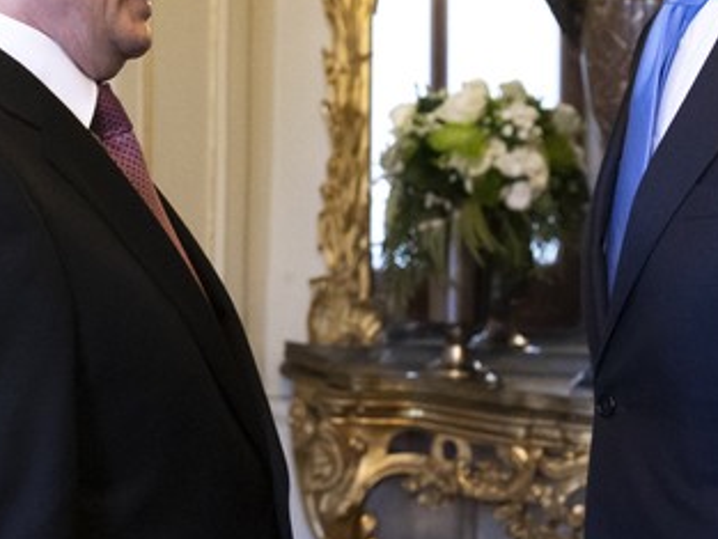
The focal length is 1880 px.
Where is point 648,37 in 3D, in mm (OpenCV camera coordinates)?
(299, -240, 1924)

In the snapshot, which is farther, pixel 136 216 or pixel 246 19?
pixel 246 19

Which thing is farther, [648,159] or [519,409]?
[519,409]

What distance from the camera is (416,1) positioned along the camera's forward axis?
3995 mm

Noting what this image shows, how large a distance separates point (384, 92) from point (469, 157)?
1.09ft

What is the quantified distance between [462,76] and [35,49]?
2.32 meters

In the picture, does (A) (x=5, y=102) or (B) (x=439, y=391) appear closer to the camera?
(A) (x=5, y=102)

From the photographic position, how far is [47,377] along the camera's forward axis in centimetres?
154

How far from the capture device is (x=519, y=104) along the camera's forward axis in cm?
381

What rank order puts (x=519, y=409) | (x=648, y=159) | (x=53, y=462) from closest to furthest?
1. (x=53, y=462)
2. (x=648, y=159)
3. (x=519, y=409)

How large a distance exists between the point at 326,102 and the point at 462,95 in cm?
35

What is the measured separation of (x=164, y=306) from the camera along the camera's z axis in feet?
5.52

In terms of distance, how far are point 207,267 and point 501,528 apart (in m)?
2.41

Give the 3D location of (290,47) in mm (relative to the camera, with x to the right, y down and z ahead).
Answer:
(-148, -479, 4039)

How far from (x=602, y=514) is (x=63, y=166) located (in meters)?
0.62

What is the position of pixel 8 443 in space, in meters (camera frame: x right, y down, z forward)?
(-0.28, 0.14, 1.52)

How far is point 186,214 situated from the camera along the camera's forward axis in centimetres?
390

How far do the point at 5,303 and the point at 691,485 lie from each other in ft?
2.08

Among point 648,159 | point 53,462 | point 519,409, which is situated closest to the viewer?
point 53,462

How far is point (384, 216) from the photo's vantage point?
13.1ft

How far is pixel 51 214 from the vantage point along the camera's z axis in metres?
1.60

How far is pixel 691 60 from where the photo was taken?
1789 millimetres

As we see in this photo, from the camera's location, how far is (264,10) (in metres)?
4.03
